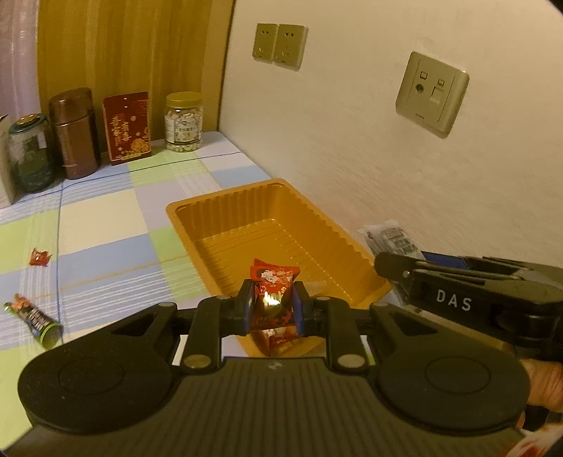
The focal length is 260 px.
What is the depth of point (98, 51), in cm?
40.5
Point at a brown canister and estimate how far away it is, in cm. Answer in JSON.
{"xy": [74, 134], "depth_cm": 41.9}
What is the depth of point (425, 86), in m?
0.253
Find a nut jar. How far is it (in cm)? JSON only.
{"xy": [184, 121], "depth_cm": 56.8}
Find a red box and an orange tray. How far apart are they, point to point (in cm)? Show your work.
Red box: at (127, 128), depth ~ 50.0 cm
Orange tray: at (225, 207), depth ~ 41.0 cm
Offset across the image ~ 31.6 cm
Depth offset = 50.0 - 41.0 = 9.0 cm
Straight-line distance = sqrt(offset across the image**2 + depth offset**2) = sqrt(31.6**2 + 9.0**2) = 32.9 cm
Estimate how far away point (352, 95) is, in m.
0.357
